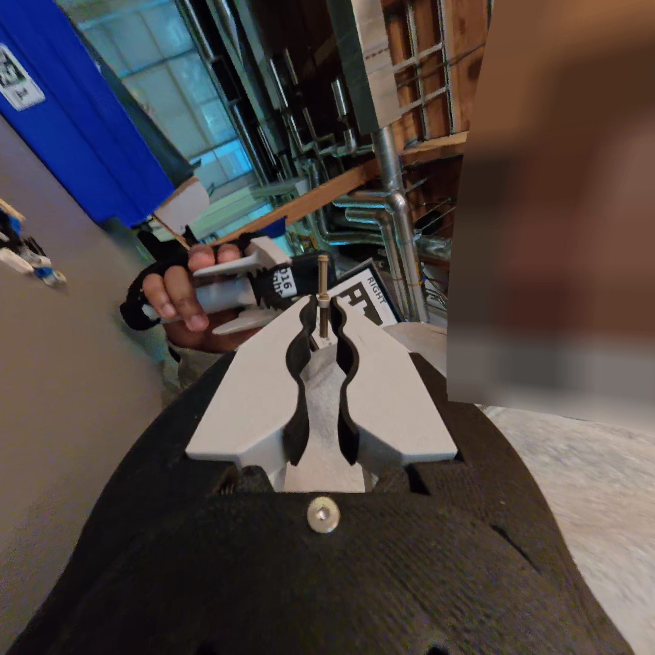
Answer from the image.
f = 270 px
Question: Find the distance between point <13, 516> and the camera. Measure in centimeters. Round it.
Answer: 9 centimeters.

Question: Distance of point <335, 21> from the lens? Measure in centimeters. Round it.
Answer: 214 centimeters.

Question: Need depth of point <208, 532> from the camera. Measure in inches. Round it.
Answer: 2 inches.

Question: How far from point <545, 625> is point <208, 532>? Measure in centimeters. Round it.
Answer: 5 centimeters.

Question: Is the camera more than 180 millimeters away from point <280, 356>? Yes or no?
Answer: No.

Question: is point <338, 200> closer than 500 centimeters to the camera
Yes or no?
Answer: Yes.

